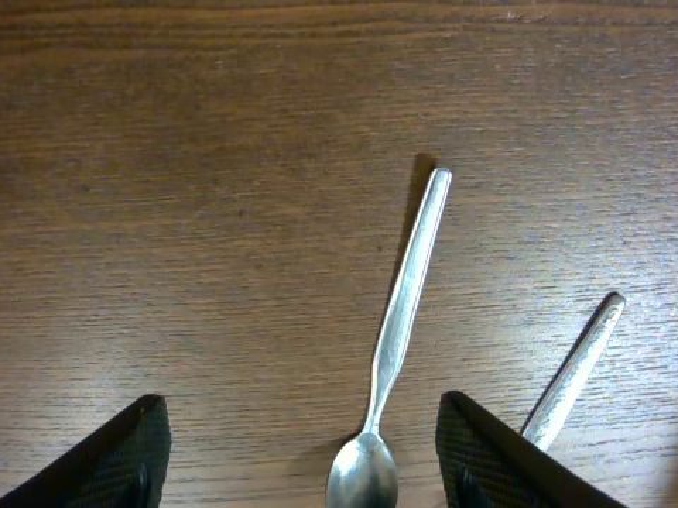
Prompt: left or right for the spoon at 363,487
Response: Right

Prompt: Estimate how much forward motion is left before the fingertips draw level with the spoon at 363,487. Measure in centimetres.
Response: 5.1 centimetres

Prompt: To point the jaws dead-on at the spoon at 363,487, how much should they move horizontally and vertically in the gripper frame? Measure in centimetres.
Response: Right 2.3 centimetres, down 9.0 centimetres

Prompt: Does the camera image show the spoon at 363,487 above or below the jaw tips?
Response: Below

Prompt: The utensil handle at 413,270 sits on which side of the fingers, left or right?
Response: Right

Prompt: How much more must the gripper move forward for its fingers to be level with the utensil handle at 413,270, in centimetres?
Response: 5.5 centimetres

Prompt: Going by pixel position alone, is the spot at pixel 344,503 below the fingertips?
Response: Yes

